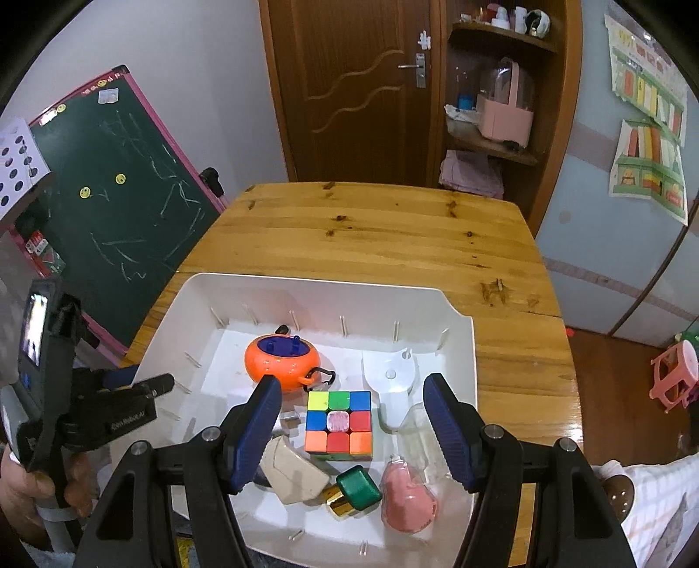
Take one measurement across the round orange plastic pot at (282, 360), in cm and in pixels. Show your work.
True size ≈ 7.3 cm
Edge pixels: (244, 364), (320, 362)
Apparent size = √((320 - 244)² + (364 - 362)²) = 76 px
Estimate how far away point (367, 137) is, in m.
1.239
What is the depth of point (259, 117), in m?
1.080
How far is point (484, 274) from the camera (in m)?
0.371
